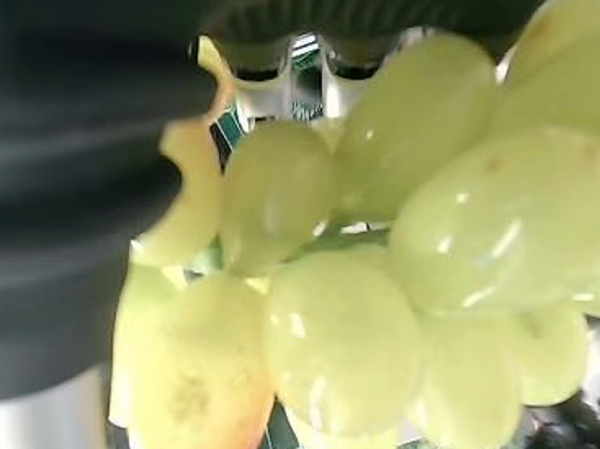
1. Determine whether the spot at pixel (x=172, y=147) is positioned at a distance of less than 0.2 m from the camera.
Yes.
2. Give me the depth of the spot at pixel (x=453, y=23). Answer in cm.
Around 8 cm.
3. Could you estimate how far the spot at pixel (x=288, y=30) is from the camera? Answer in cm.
Around 8 cm.
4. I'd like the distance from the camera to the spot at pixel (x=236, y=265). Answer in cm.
Around 9 cm.
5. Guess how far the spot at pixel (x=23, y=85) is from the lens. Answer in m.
Around 0.05 m.
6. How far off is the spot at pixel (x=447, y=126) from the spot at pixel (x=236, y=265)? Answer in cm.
Around 4 cm.
